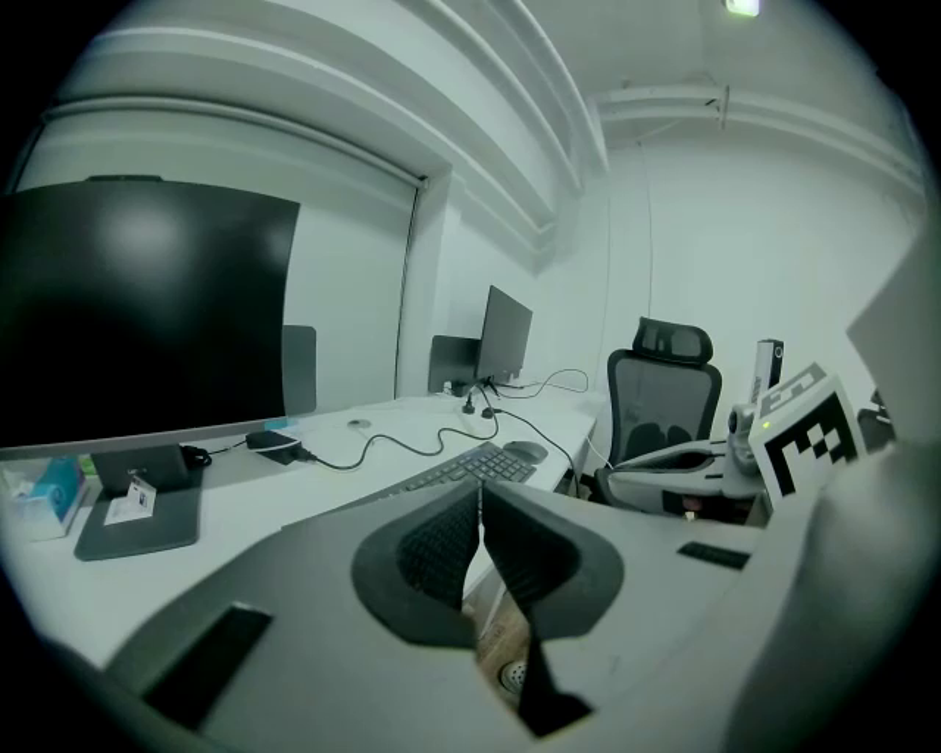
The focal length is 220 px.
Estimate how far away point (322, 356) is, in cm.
76.5
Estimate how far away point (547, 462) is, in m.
0.48
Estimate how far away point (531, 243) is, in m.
1.49
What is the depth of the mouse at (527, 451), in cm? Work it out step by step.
Physical span ≈ 9.2 cm
Edges: (508, 444), (545, 458)
Apparent span = √((545 - 508)² + (458 - 444)²) = 40 px
Distance from the camera = focal length × physical span / apparent span = 220 × 9.2 / 40 = 50.6 cm
